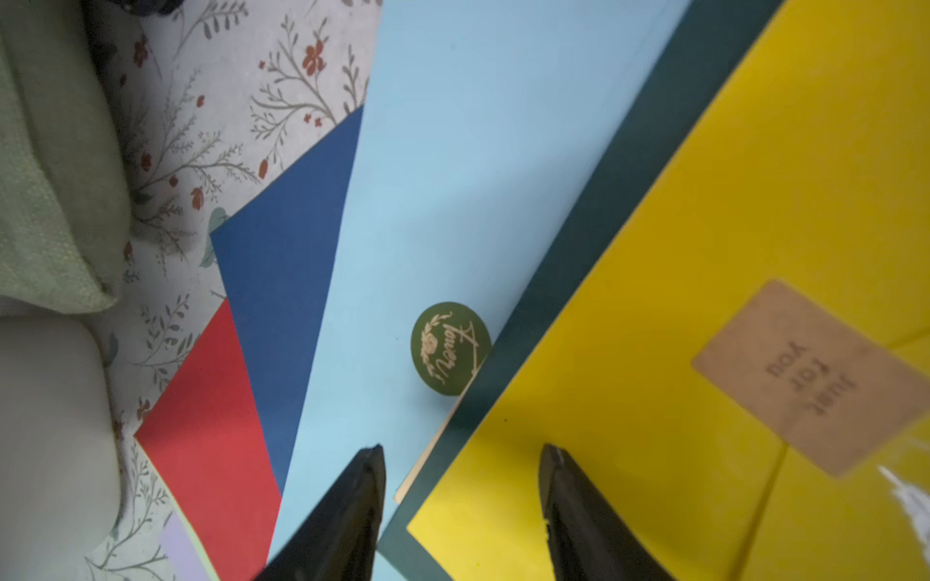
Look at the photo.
Q: For a person facing the camera, which one is on their right, the yellow envelope at pixel (x=705, y=251) or the light blue envelope at pixel (x=453, y=175)?
A. the yellow envelope
B. the light blue envelope
A: B
Q: To line the yellow envelope at pixel (x=705, y=251) up horizontally with the light blue envelope at pixel (x=453, y=175) in the image, which way should it not slide, left or right?
A. left
B. right
A: B
